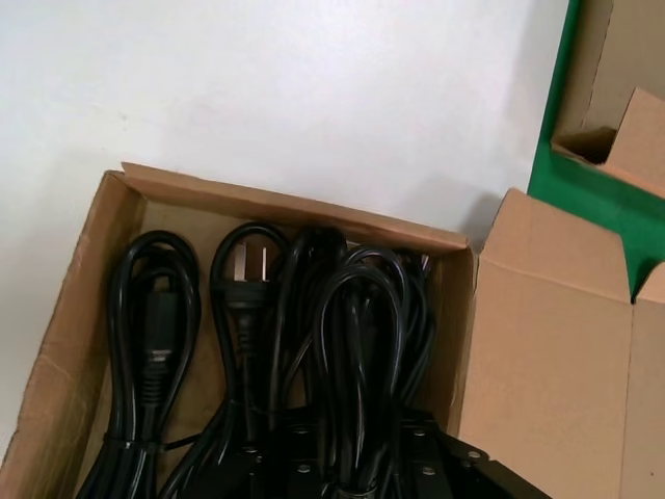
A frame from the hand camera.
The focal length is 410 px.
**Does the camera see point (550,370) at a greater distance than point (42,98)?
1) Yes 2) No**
1) Yes

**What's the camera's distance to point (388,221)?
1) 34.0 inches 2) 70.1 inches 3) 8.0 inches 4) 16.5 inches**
3) 8.0 inches

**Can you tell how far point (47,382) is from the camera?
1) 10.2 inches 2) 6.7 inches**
2) 6.7 inches

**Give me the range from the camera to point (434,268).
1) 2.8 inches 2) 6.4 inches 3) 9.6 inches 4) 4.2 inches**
3) 9.6 inches

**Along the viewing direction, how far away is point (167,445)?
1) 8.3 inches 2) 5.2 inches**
1) 8.3 inches

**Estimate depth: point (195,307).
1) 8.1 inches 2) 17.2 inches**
1) 8.1 inches

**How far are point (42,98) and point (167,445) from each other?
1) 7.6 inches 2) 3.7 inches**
1) 7.6 inches

